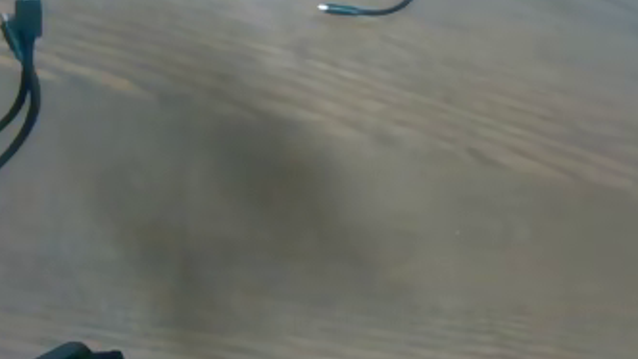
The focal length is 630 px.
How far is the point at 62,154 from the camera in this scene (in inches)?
16.87

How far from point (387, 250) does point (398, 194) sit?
0.151 ft

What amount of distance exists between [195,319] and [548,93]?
1.191 ft

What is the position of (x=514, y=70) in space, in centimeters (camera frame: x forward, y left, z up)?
(55.3, -17.9, 10.1)

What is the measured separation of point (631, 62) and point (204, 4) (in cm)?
41.8

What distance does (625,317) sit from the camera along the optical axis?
0.47 metres

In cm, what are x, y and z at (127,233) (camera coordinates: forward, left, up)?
(41.7, 11.8, -3.3)

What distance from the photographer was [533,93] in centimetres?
54.7

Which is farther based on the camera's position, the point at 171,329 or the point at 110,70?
the point at 110,70

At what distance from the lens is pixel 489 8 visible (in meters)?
0.58

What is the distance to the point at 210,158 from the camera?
0.45 m

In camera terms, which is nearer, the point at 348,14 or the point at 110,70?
the point at 110,70

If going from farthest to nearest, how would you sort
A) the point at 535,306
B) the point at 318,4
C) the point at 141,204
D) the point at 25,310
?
1. the point at 318,4
2. the point at 535,306
3. the point at 141,204
4. the point at 25,310

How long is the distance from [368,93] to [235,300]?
0.644 feet

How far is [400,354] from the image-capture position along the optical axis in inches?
16.56

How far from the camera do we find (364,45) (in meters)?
0.52

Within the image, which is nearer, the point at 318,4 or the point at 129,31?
the point at 129,31

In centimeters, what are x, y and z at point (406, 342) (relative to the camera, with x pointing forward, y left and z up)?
(42.5, -6.1, -11.1)

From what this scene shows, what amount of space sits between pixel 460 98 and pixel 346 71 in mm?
101

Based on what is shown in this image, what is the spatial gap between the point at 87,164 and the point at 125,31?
110 millimetres

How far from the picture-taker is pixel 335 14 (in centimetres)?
53.0

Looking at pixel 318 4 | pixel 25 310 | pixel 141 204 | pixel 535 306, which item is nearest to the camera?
pixel 25 310

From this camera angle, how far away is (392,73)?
51.8cm
